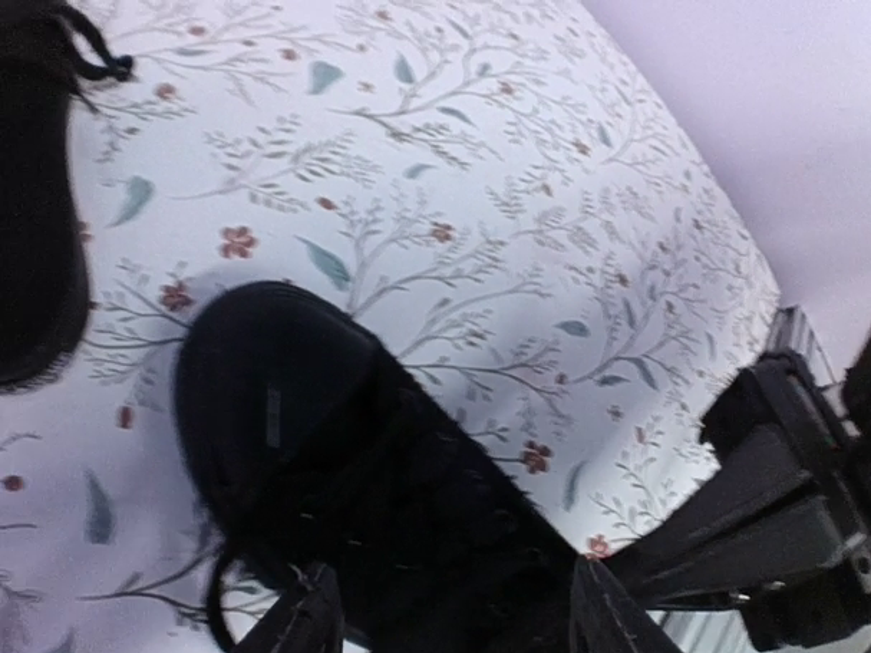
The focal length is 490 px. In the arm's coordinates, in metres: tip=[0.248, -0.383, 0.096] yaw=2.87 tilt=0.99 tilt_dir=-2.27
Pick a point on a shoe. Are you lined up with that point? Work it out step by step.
Shoe: pixel (323, 458)
Going straight down, the gripper lands at: (361, 569)
Gap right in the picture: about -0.015 m
Gap up in the picture: about 0.033 m
Picture right, in the arm's axes = (cos(yaw), sin(yaw)) = (cos(2.87), sin(2.87)) = (-0.963, 0.268)
Picture up, in the arm's axes = (-sin(yaw), cos(yaw)) = (-0.268, -0.963)
Move = gap right * picture right + gap up * picture up = -0.015 * (-0.963, 0.268) + 0.033 * (-0.268, -0.963) = (0.006, -0.036) m
Goal = tip + move = (0.248, -0.383) + (0.006, -0.036) = (0.254, -0.419) m
Length of the move = sqrt(0.006^2 + (-0.036)^2) = 0.036 m
Lined up (within 0.02 m)? 0.036 >= 0.02, so no
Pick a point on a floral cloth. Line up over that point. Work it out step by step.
Floral cloth: pixel (464, 171)
Going straight down, the gripper lands at: (361, 569)
Gap right in the picture: about 0.060 m
Gap up in the picture: about 0.209 m
Picture right, in the arm's axes = (cos(yaw), sin(yaw)) = (cos(2.87), sin(2.87)) = (-0.963, 0.268)
Picture up, in the arm's axes = (-sin(yaw), cos(yaw)) = (-0.268, -0.963)
Move = gap right * picture right + gap up * picture up = 0.060 * (-0.963, 0.268) + 0.209 * (-0.268, -0.963) = (-0.114, -0.185) m
Goal = tip + move = (0.248, -0.383) + (-0.114, -0.185) = (0.134, -0.568) m
Length of the move = sqrt((-0.114)^2 + (-0.185)^2) = 0.217 m
Lined up to begin with (within 0.02 m)? 0.217 >= 0.02, so no
